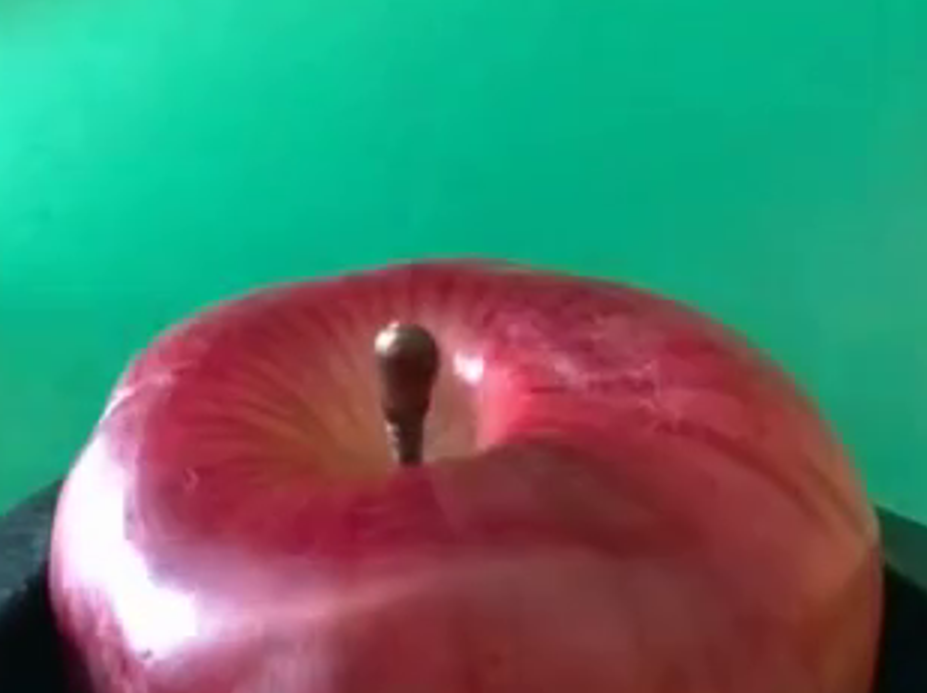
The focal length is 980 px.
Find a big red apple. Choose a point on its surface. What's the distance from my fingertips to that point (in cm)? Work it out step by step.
Where the fingertips would meet: pixel (437, 491), depth ≈ 11.0 cm
Big red apple: pixel (508, 640), depth ≈ 6.0 cm
Forward = object depth − fingertip depth = 6.0 − 11.0 = -5.0 cm
Right of the fingertips ≈ 0.0 cm
Down from the fingertips ≈ 0.1 cm
Distance = √(forward² + right² + down²) = √((-5.0)² + 0.0² + 0.1²) = 5.0 cm
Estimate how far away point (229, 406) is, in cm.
7.8
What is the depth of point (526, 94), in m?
0.211
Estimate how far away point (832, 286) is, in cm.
19.2
